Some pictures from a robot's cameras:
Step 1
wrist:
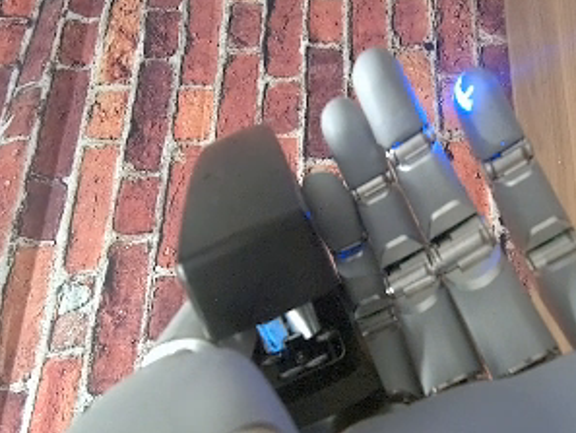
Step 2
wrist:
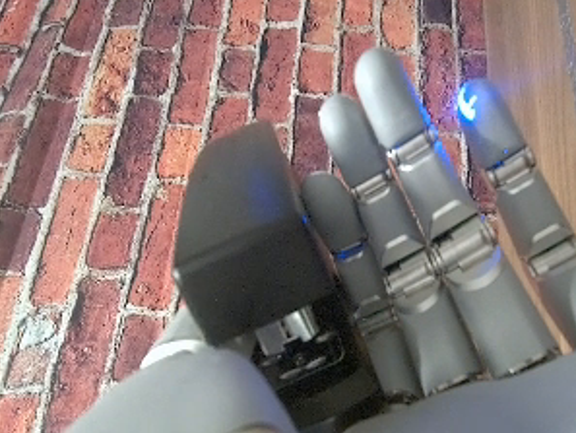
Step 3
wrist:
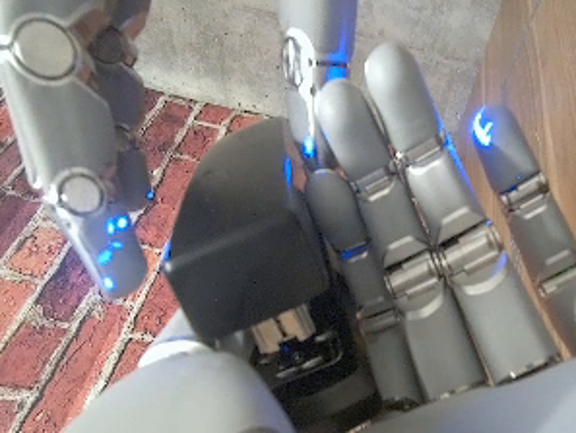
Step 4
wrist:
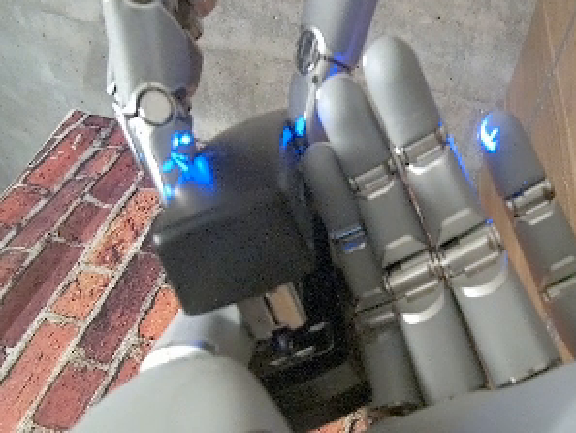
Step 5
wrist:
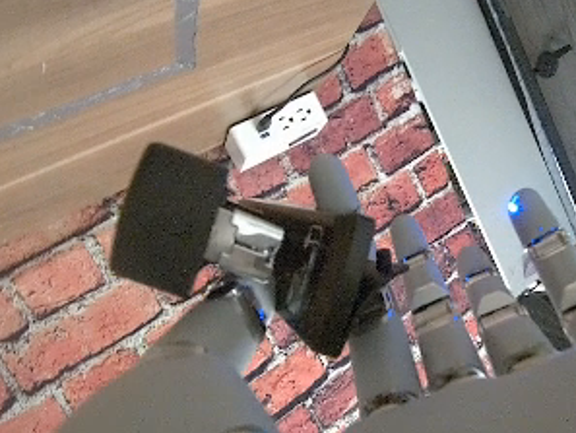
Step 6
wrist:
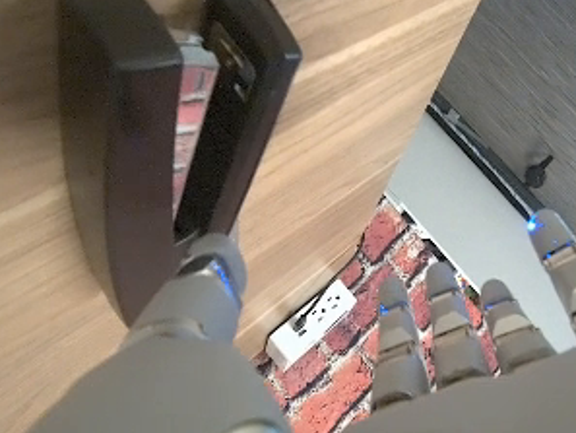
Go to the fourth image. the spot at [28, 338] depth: 696 millimetres.
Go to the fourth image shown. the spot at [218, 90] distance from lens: 988 millimetres.
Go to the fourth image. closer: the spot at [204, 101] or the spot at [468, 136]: The spot at [468, 136].
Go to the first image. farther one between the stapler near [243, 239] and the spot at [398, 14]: The spot at [398, 14].
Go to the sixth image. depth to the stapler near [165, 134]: 144 millimetres.
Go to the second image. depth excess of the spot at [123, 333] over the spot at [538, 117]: 162 millimetres.
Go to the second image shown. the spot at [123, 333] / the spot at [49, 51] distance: 504 millimetres.
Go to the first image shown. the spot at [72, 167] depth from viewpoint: 744 millimetres.
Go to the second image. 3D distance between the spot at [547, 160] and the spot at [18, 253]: 702 millimetres.
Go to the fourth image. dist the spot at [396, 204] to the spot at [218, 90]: 926 millimetres.
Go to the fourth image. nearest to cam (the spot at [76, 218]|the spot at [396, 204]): The spot at [396, 204].
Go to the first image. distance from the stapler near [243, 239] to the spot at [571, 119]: 437 millimetres.
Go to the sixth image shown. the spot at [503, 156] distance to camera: 1706 millimetres.
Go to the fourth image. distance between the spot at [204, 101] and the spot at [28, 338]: 539 millimetres.
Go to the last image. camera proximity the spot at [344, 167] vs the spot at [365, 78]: The spot at [365, 78].
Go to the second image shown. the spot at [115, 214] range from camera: 701 millimetres.
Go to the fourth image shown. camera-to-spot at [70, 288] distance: 757 millimetres.
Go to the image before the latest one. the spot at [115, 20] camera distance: 324 millimetres.
